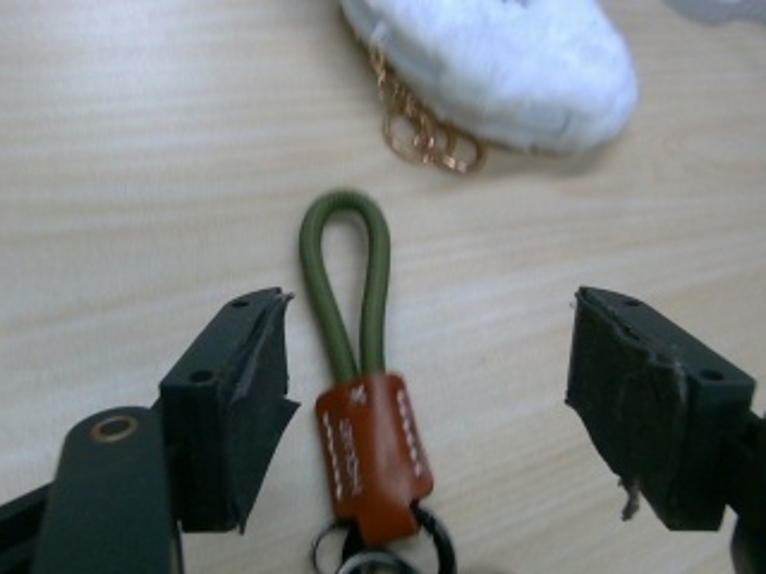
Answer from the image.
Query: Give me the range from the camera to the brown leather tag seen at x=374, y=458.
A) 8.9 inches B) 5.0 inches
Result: B)
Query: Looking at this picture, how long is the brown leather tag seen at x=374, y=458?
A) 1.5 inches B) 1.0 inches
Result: A)
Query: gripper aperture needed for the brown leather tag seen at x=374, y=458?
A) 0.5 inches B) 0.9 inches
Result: B)
